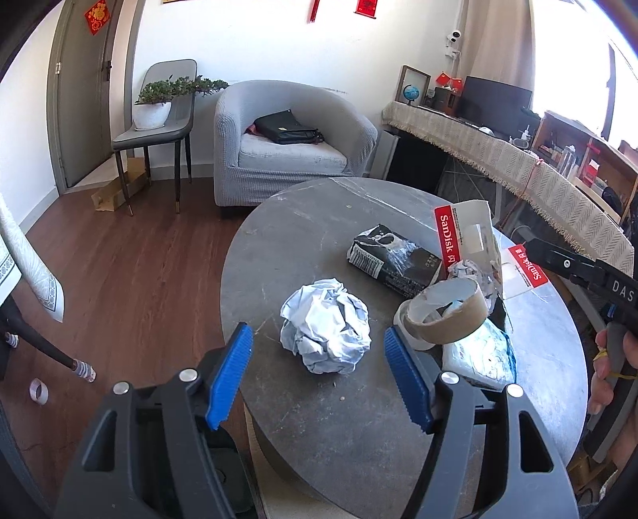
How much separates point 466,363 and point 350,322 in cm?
8.4

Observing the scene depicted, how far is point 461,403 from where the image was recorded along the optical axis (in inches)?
2.22

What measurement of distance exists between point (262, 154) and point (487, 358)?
100.1 cm

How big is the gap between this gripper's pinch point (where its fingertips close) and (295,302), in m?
0.019

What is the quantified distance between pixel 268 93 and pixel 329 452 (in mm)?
1506

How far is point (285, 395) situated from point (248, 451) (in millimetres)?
529

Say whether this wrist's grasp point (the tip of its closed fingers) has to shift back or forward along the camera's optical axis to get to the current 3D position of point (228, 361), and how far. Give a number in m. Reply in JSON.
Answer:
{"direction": "back", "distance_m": 0.047}

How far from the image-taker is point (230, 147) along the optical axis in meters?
0.845

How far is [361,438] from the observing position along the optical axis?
0.106 metres

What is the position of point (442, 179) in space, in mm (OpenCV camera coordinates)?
(947, -642, 1590)

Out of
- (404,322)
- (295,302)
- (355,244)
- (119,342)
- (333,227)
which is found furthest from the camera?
(119,342)

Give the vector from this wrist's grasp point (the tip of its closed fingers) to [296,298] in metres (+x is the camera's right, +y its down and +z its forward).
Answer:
(-0.011, -0.015, 0.008)

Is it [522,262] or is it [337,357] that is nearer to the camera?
[337,357]

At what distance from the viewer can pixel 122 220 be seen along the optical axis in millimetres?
1000

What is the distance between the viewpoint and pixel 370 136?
95.3 cm

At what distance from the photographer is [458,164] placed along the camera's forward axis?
142.8 centimetres

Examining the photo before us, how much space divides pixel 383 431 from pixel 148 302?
2.839ft

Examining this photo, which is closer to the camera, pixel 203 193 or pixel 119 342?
pixel 119 342

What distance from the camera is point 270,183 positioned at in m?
1.002

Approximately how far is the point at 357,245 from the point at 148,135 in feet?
3.900

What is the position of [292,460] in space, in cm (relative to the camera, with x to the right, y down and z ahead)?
(-1.2, 9.7, 9.2)

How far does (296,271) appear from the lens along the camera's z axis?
19.6 centimetres

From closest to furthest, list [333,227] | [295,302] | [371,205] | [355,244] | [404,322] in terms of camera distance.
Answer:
[295,302]
[404,322]
[355,244]
[333,227]
[371,205]

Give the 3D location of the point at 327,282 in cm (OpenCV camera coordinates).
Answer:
(0.6, 1.1, 14.8)

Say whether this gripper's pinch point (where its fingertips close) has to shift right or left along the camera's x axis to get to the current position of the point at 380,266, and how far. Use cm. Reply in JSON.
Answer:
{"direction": "right", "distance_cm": 5.1}

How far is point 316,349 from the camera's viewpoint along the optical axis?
113 mm

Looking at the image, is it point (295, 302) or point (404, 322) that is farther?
point (404, 322)
